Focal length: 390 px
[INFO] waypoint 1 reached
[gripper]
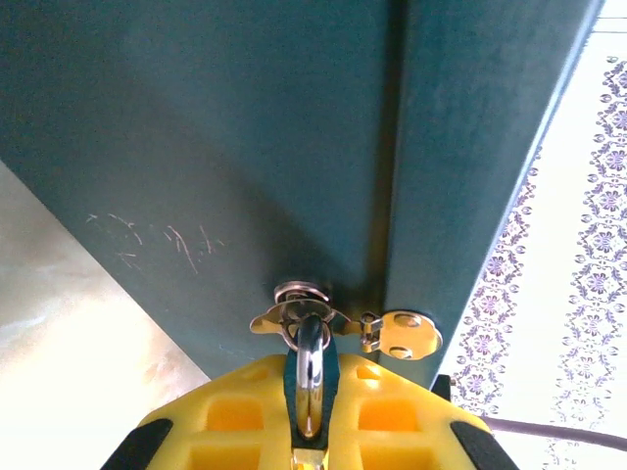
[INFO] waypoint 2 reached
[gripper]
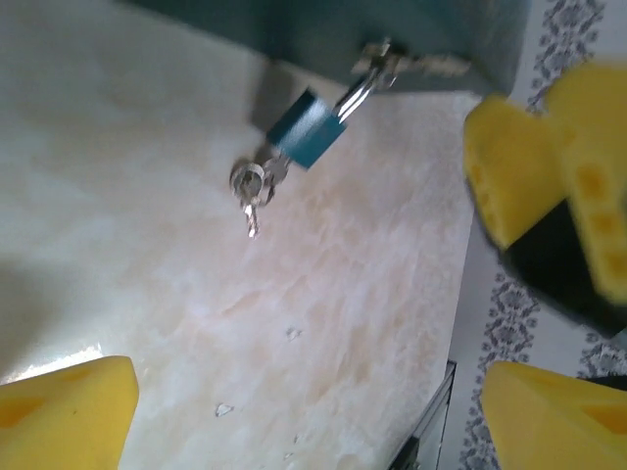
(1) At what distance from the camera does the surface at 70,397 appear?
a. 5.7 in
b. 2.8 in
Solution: b. 2.8 in
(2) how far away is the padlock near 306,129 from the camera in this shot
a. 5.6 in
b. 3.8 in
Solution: a. 5.6 in
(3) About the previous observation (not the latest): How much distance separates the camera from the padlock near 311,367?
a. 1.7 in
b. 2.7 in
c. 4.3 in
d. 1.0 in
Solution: b. 2.7 in
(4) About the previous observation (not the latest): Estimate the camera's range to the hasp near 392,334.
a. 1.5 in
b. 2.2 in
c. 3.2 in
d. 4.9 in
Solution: c. 3.2 in
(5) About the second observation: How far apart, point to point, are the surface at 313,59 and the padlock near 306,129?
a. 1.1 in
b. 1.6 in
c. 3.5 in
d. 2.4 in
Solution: a. 1.1 in
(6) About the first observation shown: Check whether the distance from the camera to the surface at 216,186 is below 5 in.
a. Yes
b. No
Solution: a. Yes
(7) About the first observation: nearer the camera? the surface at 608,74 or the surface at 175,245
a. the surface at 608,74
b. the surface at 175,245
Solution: b. the surface at 175,245
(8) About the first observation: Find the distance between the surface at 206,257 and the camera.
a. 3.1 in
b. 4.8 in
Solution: a. 3.1 in
